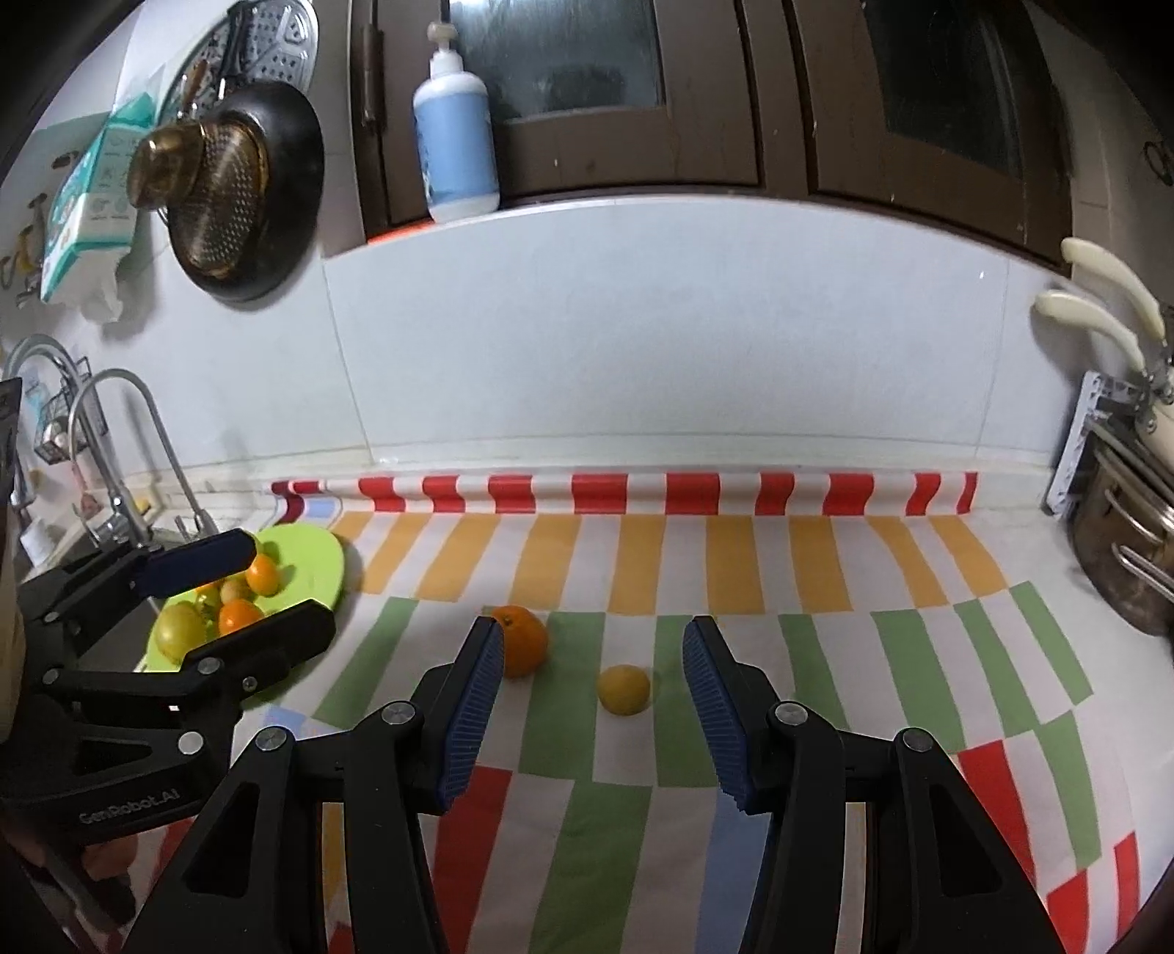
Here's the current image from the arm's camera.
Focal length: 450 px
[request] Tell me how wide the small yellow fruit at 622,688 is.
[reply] 2.8 centimeters.
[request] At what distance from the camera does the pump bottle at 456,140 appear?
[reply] 24.6 centimeters.
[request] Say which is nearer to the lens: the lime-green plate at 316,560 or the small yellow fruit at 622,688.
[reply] The small yellow fruit.
